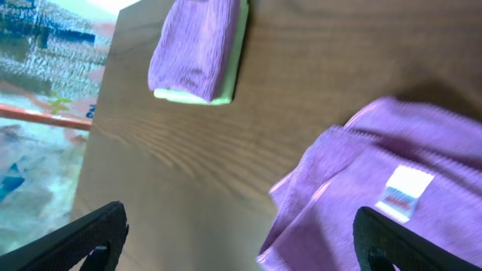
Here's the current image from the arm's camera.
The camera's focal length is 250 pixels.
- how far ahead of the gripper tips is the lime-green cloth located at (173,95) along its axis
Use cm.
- 27.9 centimeters forward.
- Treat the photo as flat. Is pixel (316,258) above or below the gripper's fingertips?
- Pixel (316,258) appears below the gripper's fingertips in the photo.
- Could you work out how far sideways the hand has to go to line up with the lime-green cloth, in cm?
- Approximately 9.8 centimeters left.
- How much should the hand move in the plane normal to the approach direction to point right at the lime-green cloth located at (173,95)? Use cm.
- Move 9.8 centimeters left and 2.6 centimeters down.
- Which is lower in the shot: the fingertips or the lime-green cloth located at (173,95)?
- In the shot, the fingertips appear lower than the lime-green cloth located at (173,95).
